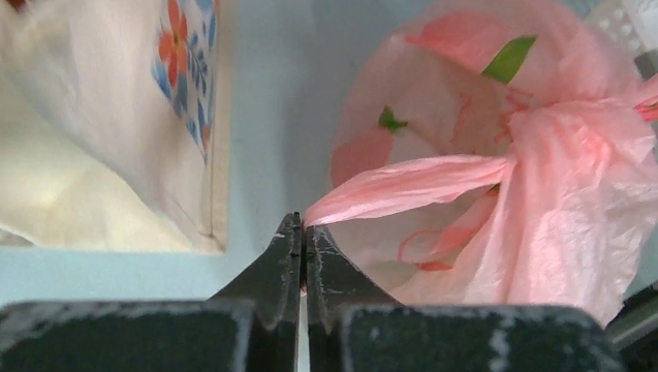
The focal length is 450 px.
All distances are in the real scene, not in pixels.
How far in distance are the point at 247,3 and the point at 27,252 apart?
252 millimetres

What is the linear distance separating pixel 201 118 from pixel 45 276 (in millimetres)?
147

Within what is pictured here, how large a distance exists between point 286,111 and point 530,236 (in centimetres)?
23.5

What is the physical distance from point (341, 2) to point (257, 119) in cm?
13.9

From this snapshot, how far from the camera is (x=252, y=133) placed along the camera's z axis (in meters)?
0.34

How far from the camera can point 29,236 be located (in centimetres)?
25.8

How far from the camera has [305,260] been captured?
10.9 cm

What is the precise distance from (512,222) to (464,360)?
143 mm

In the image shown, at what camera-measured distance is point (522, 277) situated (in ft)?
0.54

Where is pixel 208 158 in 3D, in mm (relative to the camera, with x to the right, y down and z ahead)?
(-84, -19, 304)

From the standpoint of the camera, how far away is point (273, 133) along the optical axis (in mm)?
350

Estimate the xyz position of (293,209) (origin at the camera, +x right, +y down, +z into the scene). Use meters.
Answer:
(-0.027, 0.018, 0.341)

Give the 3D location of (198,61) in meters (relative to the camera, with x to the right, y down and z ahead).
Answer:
(-0.076, -0.072, 0.253)

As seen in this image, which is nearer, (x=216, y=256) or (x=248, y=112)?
(x=216, y=256)

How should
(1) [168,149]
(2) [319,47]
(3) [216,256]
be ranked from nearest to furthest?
(1) [168,149], (3) [216,256], (2) [319,47]

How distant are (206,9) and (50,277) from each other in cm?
20.0

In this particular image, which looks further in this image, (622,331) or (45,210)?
(622,331)

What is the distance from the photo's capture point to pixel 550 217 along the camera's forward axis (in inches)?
6.58

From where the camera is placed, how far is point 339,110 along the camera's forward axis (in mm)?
371

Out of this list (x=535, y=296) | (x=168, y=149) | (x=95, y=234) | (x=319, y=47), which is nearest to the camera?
(x=535, y=296)

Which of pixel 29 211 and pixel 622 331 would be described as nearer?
pixel 29 211

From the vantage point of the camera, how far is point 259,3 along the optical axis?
373 millimetres

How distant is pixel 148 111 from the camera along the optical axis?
177 mm
